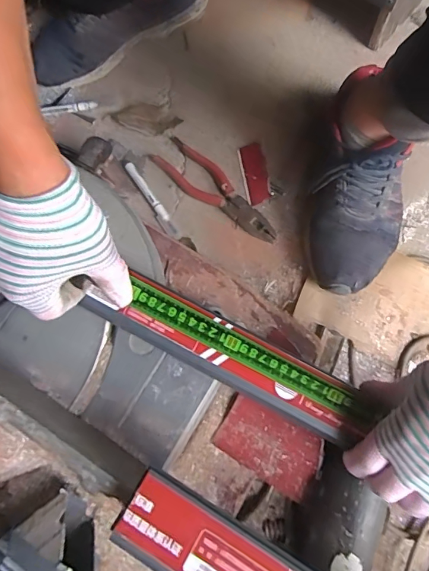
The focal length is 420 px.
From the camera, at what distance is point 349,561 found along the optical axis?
1.344 ft

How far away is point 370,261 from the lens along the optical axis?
483 mm

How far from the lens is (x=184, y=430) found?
1.318ft

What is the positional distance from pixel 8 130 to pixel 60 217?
6.3 cm

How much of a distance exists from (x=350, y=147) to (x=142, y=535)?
0.390 metres

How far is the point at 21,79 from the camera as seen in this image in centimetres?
25.3

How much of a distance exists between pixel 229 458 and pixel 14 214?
32.4 cm

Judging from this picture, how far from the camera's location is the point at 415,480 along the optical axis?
1.079 feet

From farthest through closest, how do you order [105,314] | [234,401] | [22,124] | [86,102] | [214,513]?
1. [86,102]
2. [234,401]
3. [105,314]
4. [214,513]
5. [22,124]

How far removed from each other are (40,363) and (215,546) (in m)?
0.219

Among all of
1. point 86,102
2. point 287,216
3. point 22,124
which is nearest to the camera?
point 22,124

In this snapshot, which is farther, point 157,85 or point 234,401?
point 157,85

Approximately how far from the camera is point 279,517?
18.51 inches

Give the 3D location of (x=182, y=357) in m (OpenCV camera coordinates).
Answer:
(-0.027, 0.061, 0.407)

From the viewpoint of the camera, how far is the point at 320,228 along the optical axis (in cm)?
49.0

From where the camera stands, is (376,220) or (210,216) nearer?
(376,220)

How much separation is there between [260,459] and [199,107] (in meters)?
0.451

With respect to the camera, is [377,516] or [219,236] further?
[219,236]

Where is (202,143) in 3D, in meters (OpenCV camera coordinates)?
(-0.016, -0.201, 0.569)

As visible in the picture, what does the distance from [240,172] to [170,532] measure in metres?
0.402

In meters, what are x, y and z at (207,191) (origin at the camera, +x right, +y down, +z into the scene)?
(-0.007, -0.129, 0.551)

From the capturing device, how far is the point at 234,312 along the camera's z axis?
1.603 feet

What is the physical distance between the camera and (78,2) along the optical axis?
0.473 metres
